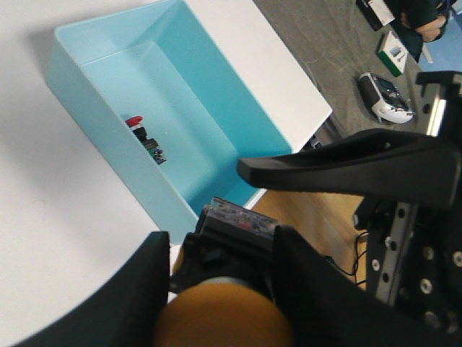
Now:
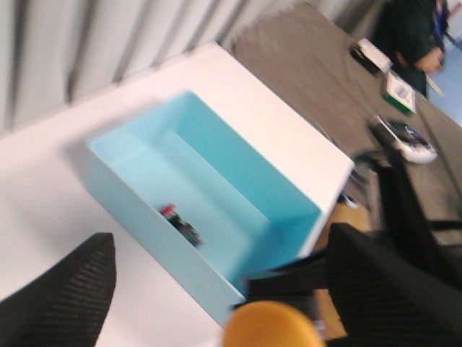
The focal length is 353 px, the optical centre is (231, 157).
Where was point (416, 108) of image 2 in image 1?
[404, 69]
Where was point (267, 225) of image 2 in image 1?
[234, 156]
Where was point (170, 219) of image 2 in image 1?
[135, 131]
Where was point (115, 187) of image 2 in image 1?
[79, 85]
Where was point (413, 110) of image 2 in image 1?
[402, 70]
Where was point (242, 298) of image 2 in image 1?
[197, 222]
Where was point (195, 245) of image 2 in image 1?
[158, 162]
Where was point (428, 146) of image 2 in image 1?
[406, 107]
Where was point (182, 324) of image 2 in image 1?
[133, 235]
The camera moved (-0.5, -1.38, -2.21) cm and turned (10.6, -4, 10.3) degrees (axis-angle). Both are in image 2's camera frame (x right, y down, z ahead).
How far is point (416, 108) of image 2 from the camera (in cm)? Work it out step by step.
In image 1: (404, 69)
Lens distortion: small
Without the rotation = (404, 69) rotated by (-10.6, 4, -10.3) degrees = (416, 103)
Parallax in y = 103 − 108 = -5 px, too small to triangulate
Estimated depth ≈ 141.5 cm
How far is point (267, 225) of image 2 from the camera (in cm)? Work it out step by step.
In image 1: (234, 156)
Lens distortion: small
Without the rotation = (234, 156) rotated by (-10.6, 4, -10.3) degrees = (265, 219)
Parallax in y = 219 − 225 = -6 px, too small to triangulate
Estimated depth ≈ 65.8 cm
